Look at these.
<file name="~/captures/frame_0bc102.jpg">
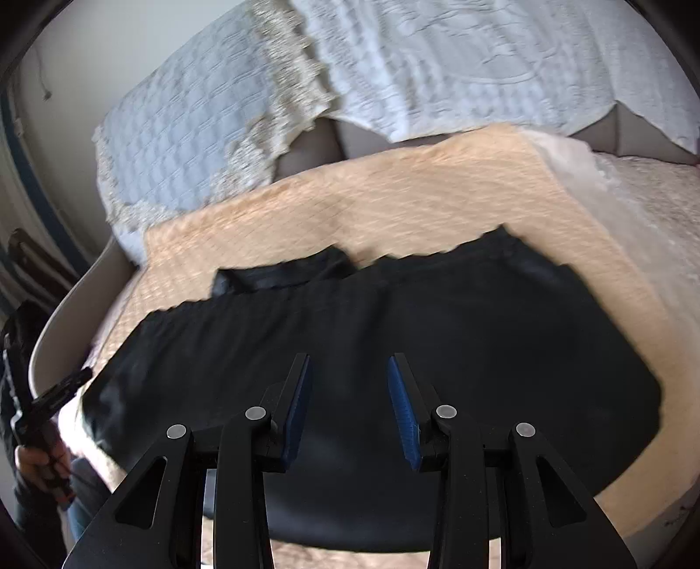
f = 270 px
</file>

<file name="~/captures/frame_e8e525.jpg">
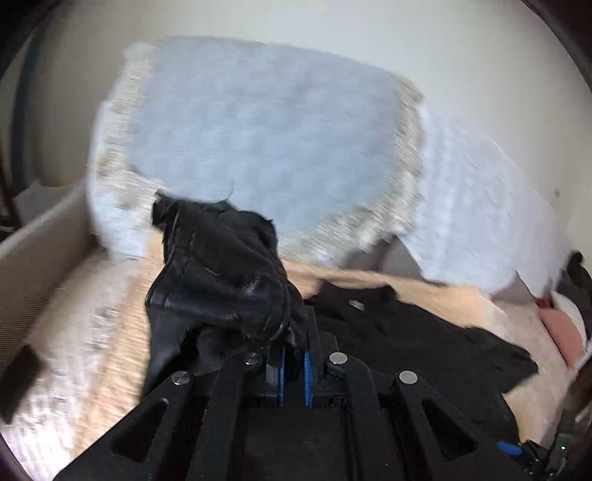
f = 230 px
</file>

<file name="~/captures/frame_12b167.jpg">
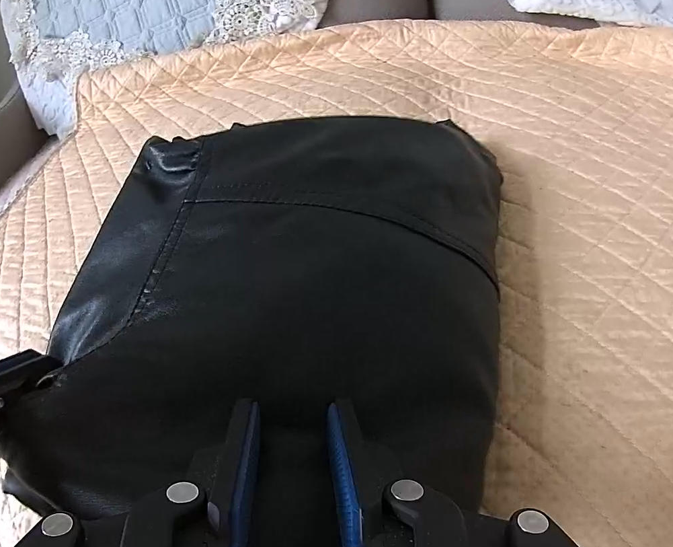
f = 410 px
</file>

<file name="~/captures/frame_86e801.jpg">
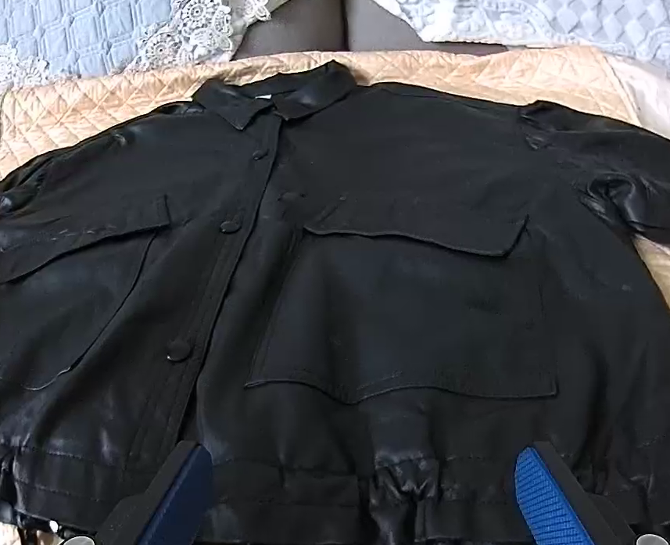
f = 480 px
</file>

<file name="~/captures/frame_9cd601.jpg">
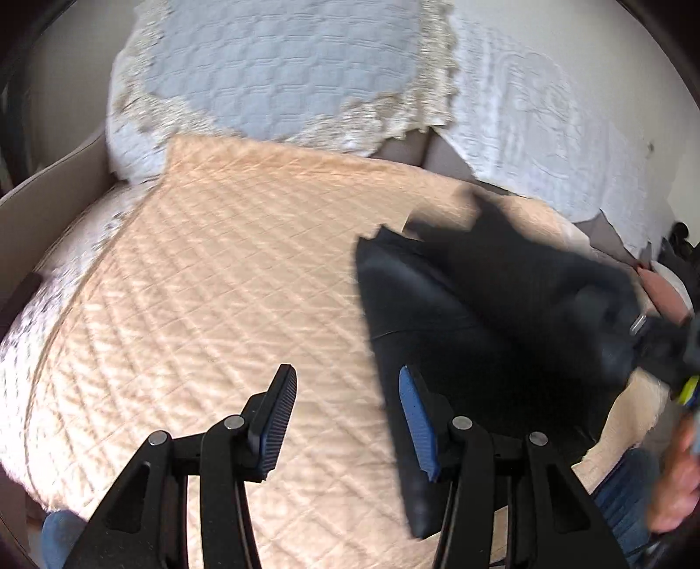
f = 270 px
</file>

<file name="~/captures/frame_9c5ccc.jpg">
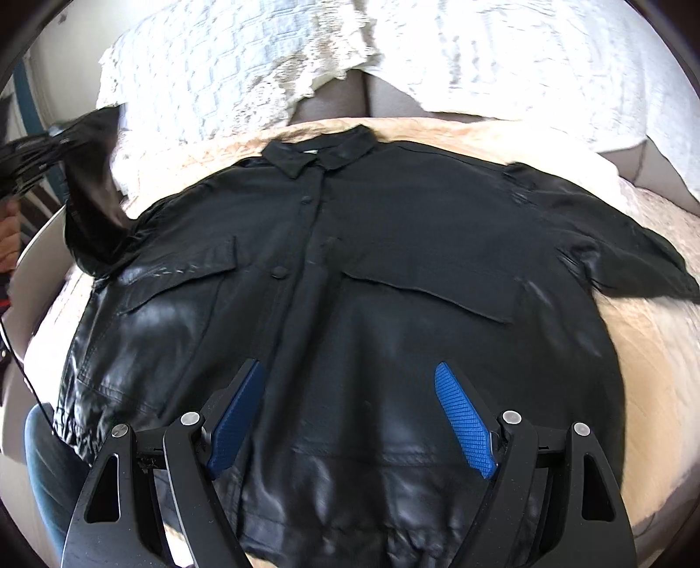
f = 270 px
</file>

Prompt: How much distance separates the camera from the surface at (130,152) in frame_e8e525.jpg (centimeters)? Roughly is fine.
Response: Roughly 37 centimetres

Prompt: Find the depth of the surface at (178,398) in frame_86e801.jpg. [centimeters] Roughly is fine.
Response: Roughly 25 centimetres

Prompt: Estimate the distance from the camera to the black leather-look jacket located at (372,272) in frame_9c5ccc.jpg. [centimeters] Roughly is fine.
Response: Roughly 24 centimetres

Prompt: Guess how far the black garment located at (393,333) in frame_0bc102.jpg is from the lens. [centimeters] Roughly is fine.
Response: Roughly 22 centimetres

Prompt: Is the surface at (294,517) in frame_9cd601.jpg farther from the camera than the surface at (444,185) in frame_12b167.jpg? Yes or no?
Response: No

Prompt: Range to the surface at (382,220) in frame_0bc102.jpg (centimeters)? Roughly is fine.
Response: Roughly 37 centimetres

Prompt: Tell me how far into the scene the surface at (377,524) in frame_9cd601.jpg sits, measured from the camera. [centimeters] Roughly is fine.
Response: Roughly 12 centimetres

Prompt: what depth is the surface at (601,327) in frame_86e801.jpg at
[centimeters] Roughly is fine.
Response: Roughly 25 centimetres

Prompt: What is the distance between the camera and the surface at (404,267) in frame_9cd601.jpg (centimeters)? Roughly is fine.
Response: Roughly 23 centimetres

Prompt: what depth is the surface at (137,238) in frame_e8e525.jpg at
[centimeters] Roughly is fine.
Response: Roughly 41 centimetres

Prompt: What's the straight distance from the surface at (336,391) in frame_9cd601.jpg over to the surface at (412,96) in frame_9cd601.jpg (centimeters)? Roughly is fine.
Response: Roughly 53 centimetres

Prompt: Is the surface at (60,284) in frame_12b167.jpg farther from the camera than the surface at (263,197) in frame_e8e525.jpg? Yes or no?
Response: No

